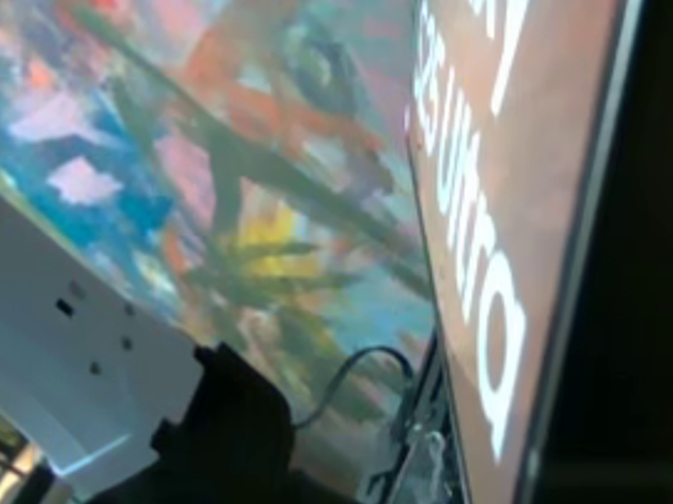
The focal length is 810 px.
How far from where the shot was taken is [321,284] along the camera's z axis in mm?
1313

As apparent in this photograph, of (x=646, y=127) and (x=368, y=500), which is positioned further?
(x=368, y=500)

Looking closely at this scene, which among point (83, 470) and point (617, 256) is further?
point (83, 470)

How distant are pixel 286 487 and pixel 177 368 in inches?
3.23

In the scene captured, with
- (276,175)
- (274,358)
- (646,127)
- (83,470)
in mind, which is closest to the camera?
(646,127)

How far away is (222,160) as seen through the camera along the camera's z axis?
1186mm

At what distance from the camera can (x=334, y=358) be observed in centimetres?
147.0

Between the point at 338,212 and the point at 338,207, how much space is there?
11mm

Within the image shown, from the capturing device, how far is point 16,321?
0.341m

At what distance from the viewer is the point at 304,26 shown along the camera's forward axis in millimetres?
943

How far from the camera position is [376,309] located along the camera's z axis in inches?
51.36

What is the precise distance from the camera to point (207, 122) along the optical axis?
3.737ft

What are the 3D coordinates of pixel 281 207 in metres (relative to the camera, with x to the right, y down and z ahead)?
(-0.076, -0.067, 1.208)

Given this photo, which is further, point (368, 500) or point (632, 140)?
point (368, 500)

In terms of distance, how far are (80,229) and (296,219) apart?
454 millimetres

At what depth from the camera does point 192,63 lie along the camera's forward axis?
1.064 m

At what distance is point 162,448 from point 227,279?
3.412 feet

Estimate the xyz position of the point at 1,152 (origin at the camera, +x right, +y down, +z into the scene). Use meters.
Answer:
(-0.533, -0.164, 1.387)

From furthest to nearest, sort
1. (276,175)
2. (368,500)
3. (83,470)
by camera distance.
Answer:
1. (276,175)
2. (368,500)
3. (83,470)

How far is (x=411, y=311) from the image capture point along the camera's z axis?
4.155ft

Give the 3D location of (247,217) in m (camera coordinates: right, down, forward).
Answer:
(-0.131, -0.055, 1.262)

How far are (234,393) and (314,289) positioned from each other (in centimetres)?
92.6

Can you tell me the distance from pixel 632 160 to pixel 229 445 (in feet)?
1.217
